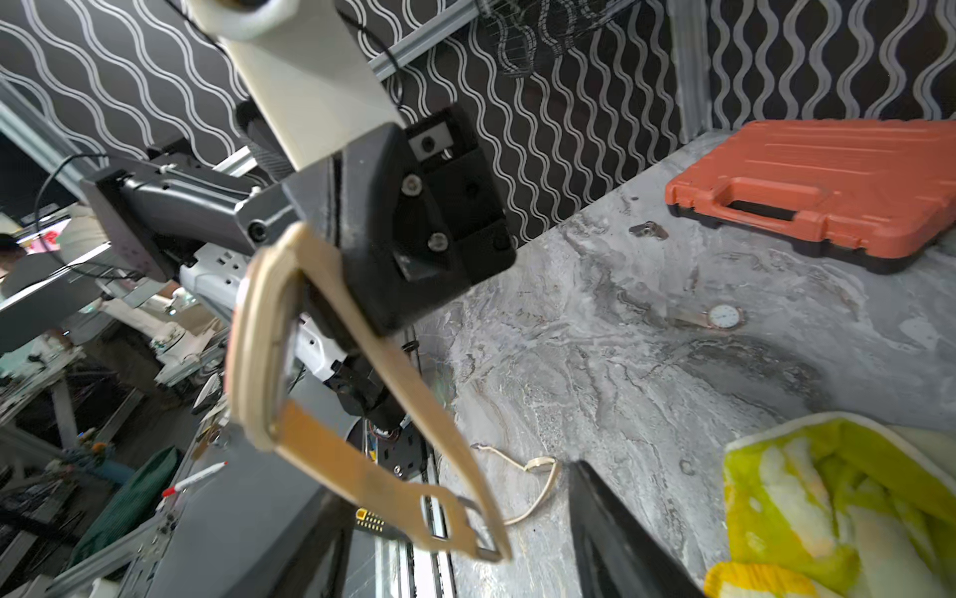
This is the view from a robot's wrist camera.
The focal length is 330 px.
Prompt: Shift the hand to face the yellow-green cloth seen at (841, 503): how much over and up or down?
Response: right 27 cm, down 15 cm

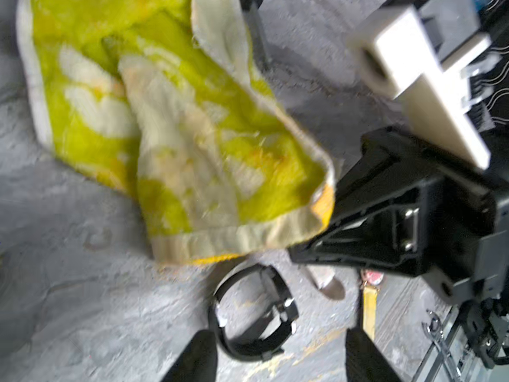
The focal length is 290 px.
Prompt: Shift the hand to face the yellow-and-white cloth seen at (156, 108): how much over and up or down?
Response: left 8 cm, up 4 cm

